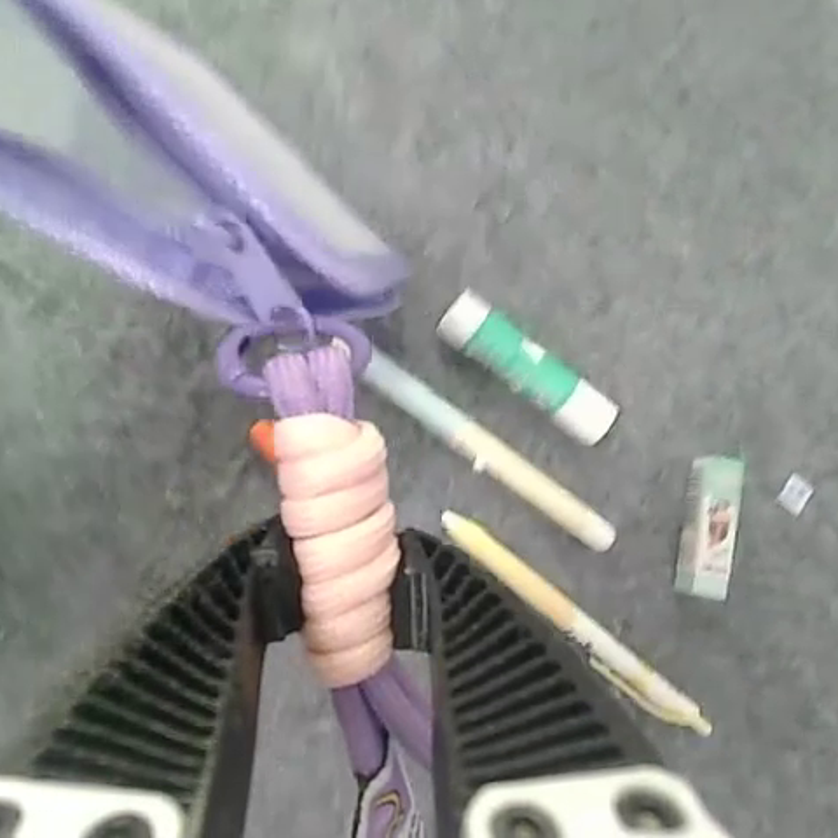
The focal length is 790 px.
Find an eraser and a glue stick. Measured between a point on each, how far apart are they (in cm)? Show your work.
Eraser: pixel (713, 524), depth ≈ 33.6 cm
Glue stick: pixel (526, 367), depth ≈ 33.8 cm
Offset in the image plane ≈ 10.3 cm
Depth offset = 33.8 − 33.6 = 0.2 cm
Straight-line distance = √(offset in the image plane² + depth offset²) = √(10.3² + 0.2²) = 10.3 cm
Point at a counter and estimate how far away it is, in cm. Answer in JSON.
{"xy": [700, 210], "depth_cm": 37.0}
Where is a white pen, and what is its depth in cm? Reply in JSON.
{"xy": [482, 451], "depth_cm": 33.3}
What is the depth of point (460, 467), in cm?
33.5
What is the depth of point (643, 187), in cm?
36.7
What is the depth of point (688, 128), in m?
0.374
